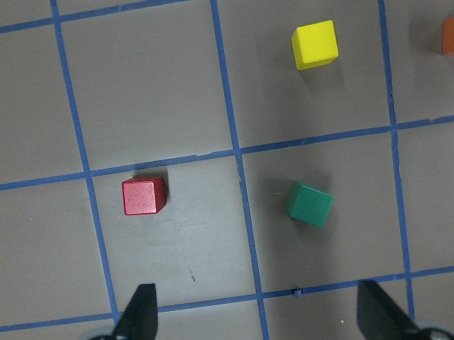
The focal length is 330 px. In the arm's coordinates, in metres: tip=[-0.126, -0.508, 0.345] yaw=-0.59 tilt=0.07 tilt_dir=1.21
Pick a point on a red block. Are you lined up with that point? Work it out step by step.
Red block: pixel (144, 193)
Spot straight below the gripper: (242, 198)
Gap right in the image ≈ -0.140 m
Gap up in the image ≈ 0.017 m
Image right, in the arm's axes = (cos(yaw), sin(yaw)) = (cos(-0.59), sin(-0.59)) = (0.831, -0.556)
Image up, in the arm's axes = (-sin(yaw), cos(yaw)) = (0.556, 0.831)
Move = gap right * image right + gap up * image up = -0.140 * (0.831, -0.556) + 0.017 * (0.556, 0.831) = (-0.107, 0.092) m
Target = tip + move = (-0.126, -0.508) + (-0.107, 0.092) = (-0.233, -0.416) m
Length of the move = sqrt((-0.107)^2 + 0.092^2) = 0.141 m
Lined up (within 0.02 m)? 0.141 >= 0.02, so no
